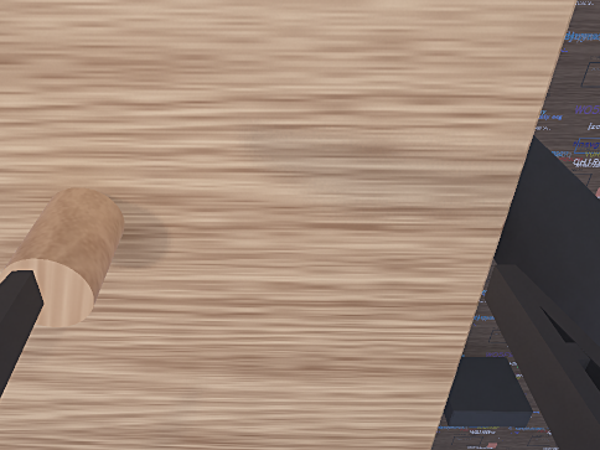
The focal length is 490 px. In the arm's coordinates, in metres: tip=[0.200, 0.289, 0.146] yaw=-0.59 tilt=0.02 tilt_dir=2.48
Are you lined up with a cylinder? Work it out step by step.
Cylinder: pixel (70, 253)
Going straight down, the gripper lands at: (265, 111)
Offset right in the picture ≈ -0.070 m
Offset up in the picture ≈ -0.037 m
Picture right, in the arm's axes = (cos(yaw), sin(yaw)) = (cos(-0.59), sin(-0.59)) = (0.831, -0.556)
Picture up, in the arm's axes = (-sin(yaw), cos(yaw)) = (0.556, 0.831)
Move = offset right · picture right + offset up · picture up = -0.070 · (0.831, -0.556) + (-0.037) · (0.556, 0.831) = (-0.079, 0.008) m
Goal = tip + move = (0.200, 0.289) + (-0.079, 0.008) = (0.121, 0.297) m
Length of the move = √((-0.079)² + 0.008²) = 0.079 m
Lined up (within 0.02 m)? 0.079 ≥ 0.02, so no
